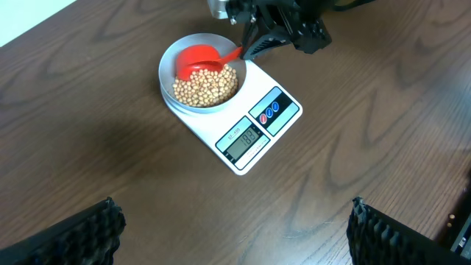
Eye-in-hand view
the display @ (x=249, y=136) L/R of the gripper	right
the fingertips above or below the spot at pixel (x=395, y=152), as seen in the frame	below
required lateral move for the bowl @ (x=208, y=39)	left
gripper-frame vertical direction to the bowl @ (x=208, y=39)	up
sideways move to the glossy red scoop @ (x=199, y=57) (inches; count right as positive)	-2.1
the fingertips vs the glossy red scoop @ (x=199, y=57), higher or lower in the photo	lower
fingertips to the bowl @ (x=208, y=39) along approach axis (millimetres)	322
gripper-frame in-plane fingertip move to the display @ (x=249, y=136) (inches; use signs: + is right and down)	[0.7, 3.7]
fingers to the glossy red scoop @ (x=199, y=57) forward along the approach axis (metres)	0.269
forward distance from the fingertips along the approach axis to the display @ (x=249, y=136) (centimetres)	25.4
